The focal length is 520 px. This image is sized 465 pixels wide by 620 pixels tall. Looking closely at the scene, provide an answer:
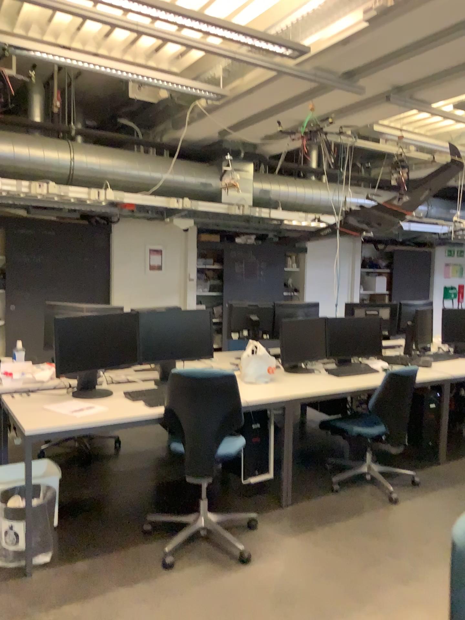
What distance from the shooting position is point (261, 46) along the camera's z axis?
296 centimetres

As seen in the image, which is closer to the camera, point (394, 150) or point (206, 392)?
point (206, 392)

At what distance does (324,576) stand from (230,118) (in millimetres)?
3443

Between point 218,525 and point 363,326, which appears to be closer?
point 218,525

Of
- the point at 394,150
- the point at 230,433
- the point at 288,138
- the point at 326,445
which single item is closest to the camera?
the point at 230,433

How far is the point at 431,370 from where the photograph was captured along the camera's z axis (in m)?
4.28

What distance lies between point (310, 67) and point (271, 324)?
2.30 meters

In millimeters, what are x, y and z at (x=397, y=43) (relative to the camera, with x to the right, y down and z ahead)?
(934, -1510, 2949)

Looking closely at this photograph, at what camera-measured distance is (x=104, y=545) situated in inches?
111

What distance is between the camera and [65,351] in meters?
3.01

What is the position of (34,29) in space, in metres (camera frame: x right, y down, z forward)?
(-1.28, -1.79, 3.32)

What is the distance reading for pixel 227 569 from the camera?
103 inches

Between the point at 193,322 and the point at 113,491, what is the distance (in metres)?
1.27

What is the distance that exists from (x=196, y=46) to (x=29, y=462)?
2.62 m

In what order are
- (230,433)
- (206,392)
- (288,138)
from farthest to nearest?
(288,138) > (230,433) > (206,392)

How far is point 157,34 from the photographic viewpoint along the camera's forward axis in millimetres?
2898

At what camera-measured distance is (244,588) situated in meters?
2.46

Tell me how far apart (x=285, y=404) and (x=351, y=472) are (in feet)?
2.87

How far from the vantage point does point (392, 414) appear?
140 inches

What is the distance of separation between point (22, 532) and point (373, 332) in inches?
123

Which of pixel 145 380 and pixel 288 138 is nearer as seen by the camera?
pixel 145 380

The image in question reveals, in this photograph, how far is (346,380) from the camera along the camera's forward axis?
3732 mm

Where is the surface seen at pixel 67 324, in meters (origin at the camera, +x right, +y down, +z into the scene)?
(-0.97, 0.10, 3.03)
